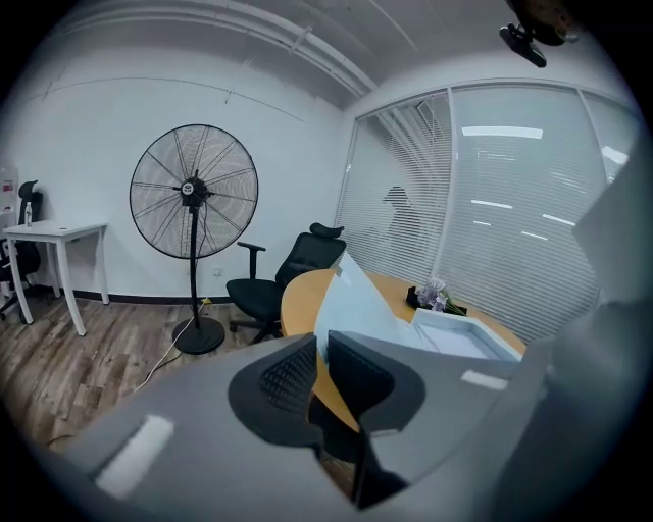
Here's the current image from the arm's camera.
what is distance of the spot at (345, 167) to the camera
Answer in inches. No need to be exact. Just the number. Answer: 63
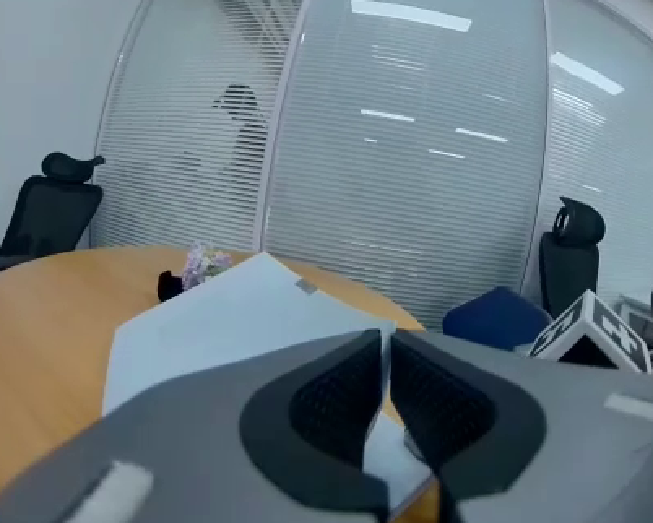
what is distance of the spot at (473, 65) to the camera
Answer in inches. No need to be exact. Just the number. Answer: 25
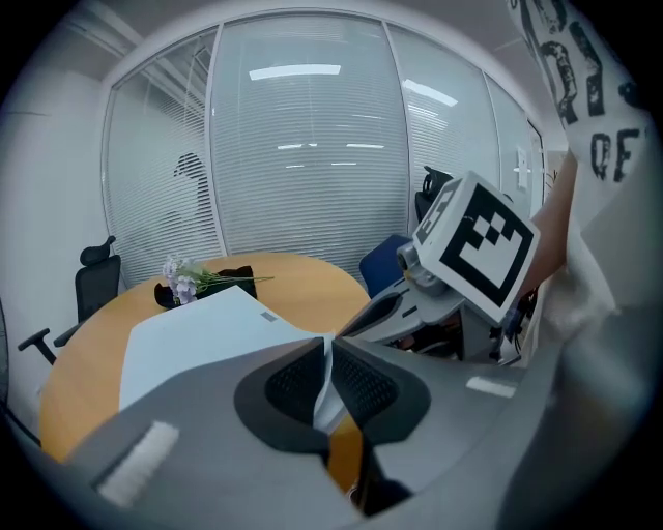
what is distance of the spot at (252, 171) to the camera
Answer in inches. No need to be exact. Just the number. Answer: 27
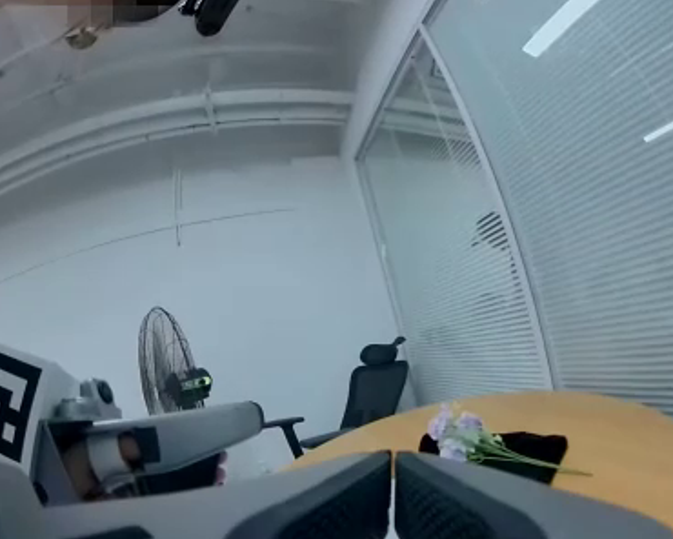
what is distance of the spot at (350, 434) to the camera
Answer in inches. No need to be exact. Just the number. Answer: 34
